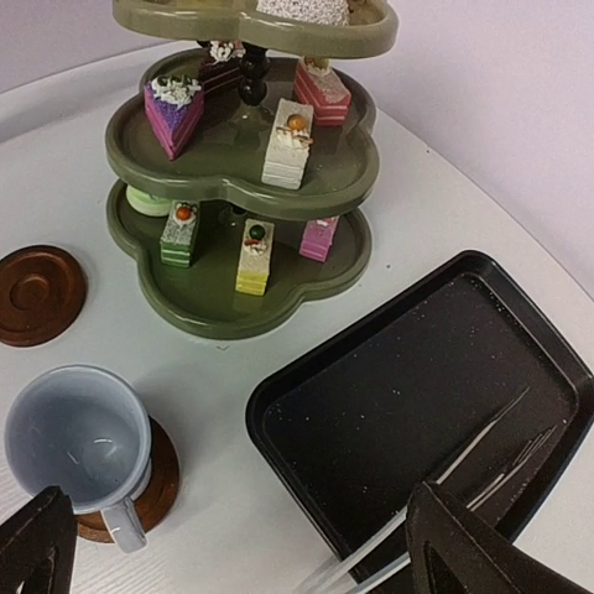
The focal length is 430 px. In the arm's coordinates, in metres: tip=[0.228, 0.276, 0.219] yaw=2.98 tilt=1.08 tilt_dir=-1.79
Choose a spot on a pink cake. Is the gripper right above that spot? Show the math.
Pink cake: at (173, 98)
Going straight down, the gripper lands at: (211, 544)
Gap right in the picture ≈ -0.042 m
Gap up in the picture ≈ 0.277 m
Picture right, in the arm's axes = (cos(yaw), sin(yaw)) = (cos(2.98), sin(2.98)) = (-0.987, 0.161)
Picture up, in the arm's axes = (-sin(yaw), cos(yaw)) = (-0.161, -0.987)
Move = gap right × picture right + gap up × picture up = -0.042 × (-0.987, 0.161) + 0.277 × (-0.161, -0.987) = (-0.003, -0.280) m
Target = tip + move = (0.228, 0.276) + (-0.003, -0.280) = (0.225, -0.004) m
Distance to move = √((-0.003)² + (-0.280)²) = 0.280 m
Lined up (within 0.02 m)? 0.280 ≥ 0.02, so no
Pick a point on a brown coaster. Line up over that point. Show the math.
Brown coaster: at (31, 297)
Going straight down, the gripper lands at: (211, 544)
Gap right in the picture ≈ -0.175 m
Gap up in the picture ≈ 0.204 m
Picture right, in the arm's axes = (cos(yaw), sin(yaw)) = (cos(2.98), sin(2.98)) = (-0.987, 0.161)
Picture up, in the arm's axes = (-sin(yaw), cos(yaw)) = (-0.161, -0.987)
Move = gap right × picture right + gap up × picture up = -0.175 × (-0.987, 0.161) + 0.204 × (-0.161, -0.987) = (0.140, -0.230) m
Target = tip + move = (0.228, 0.276) + (0.140, -0.230) = (0.368, 0.046) m
Distance to move = √(0.140² + (-0.230)²) = 0.269 m
Lined up before the move (within 0.02 m)? 0.269 ≥ 0.02, so no
